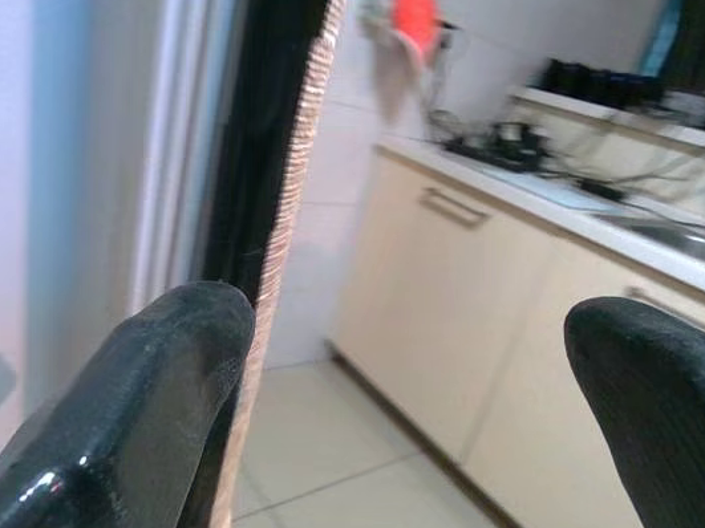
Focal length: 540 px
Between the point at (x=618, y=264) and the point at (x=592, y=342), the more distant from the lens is the point at (x=618, y=264).
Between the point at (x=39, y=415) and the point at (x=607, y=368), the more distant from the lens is the point at (x=607, y=368).
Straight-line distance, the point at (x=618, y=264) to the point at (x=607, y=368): 89 cm.
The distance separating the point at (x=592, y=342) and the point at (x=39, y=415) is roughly 8 cm.
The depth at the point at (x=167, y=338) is 7 cm.
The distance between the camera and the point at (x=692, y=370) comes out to 7 cm.
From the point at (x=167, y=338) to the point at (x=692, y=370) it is 7 cm.
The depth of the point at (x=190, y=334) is 8 cm.
